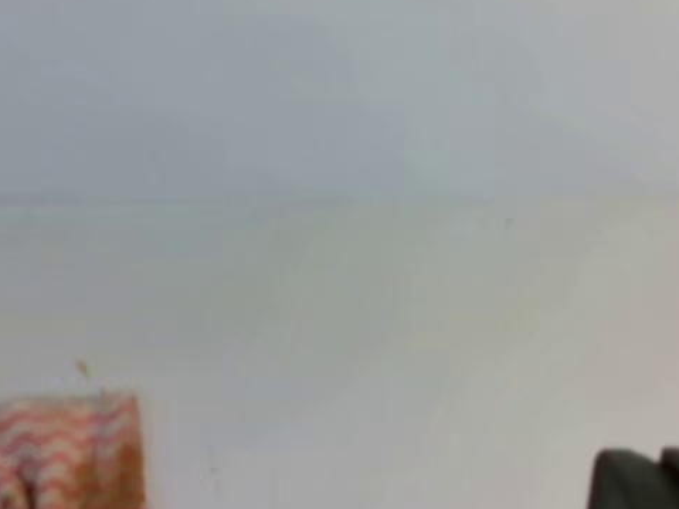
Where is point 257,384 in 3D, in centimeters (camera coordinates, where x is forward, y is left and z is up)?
(58.1, 5.6, -8.9)

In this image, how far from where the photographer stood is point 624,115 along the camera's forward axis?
27.11 inches

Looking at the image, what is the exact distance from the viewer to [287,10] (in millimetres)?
582

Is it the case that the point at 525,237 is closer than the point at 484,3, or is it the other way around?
the point at 484,3

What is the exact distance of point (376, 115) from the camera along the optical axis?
0.654 meters

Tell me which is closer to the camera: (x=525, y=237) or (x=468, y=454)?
(x=468, y=454)

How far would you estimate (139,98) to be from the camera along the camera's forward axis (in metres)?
0.613

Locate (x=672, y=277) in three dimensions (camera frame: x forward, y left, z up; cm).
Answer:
(70.3, -26.4, -1.9)

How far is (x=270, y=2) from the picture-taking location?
57.6cm

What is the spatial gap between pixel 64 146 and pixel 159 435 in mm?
232

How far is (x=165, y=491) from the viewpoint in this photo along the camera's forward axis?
0.521m

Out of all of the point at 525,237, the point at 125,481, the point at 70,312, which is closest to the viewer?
the point at 125,481

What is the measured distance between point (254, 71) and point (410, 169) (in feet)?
0.514

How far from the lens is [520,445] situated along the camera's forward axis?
580 mm

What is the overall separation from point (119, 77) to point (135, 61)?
0.017 meters

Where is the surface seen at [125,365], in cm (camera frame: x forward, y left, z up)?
(57.8, 14.5, -7.5)

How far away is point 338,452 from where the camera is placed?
1.824ft

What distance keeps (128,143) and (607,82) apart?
1.180ft

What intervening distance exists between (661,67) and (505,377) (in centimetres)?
25.9

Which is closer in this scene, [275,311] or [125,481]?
[125,481]

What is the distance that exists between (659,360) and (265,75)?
0.353 m

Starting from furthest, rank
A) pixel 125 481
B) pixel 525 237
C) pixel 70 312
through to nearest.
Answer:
pixel 525 237, pixel 70 312, pixel 125 481

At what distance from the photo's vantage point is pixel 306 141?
661 millimetres
